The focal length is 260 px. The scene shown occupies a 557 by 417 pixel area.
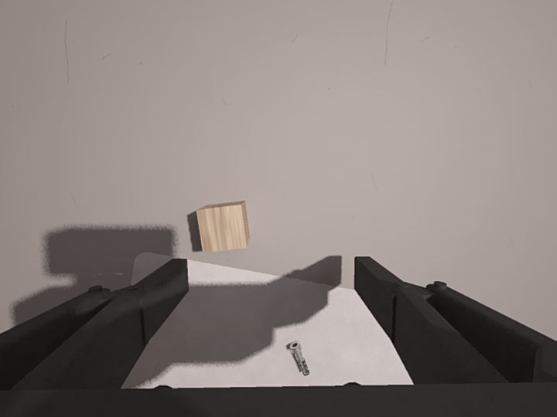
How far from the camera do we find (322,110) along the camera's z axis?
6.46 inches

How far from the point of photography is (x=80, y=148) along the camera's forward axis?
0.535ft

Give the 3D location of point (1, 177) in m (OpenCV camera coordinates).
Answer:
(-0.172, -0.019, 0.164)

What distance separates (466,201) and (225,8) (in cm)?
19.3

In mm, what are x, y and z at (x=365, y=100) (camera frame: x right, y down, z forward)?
(54, -67, 164)

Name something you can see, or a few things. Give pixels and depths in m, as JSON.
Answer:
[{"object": "block", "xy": [223, 226], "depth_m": 0.147}, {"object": "bolt", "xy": [299, 357], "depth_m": 0.177}]

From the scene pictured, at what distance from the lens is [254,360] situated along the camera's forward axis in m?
0.183

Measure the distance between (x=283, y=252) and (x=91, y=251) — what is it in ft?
0.408

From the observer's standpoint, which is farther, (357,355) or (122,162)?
(357,355)

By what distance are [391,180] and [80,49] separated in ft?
0.670

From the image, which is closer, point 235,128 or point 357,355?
point 235,128

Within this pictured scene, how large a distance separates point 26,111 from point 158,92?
80mm

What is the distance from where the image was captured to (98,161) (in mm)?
164

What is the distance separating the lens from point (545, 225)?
0.583ft

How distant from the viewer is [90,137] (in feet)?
0.533

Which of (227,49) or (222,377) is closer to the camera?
(227,49)

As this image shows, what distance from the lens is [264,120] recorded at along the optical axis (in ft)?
0.538

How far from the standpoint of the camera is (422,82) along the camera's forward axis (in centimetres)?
16.4
